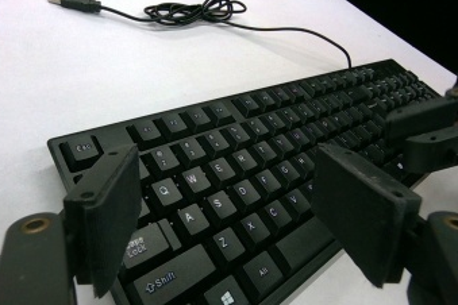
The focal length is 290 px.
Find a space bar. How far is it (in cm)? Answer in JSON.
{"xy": [296, 248], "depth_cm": 15.6}
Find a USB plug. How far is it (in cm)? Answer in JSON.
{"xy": [72, 2], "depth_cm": 26.9}
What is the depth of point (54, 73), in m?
0.212
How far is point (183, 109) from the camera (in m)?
0.195
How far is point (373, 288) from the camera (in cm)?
17.6
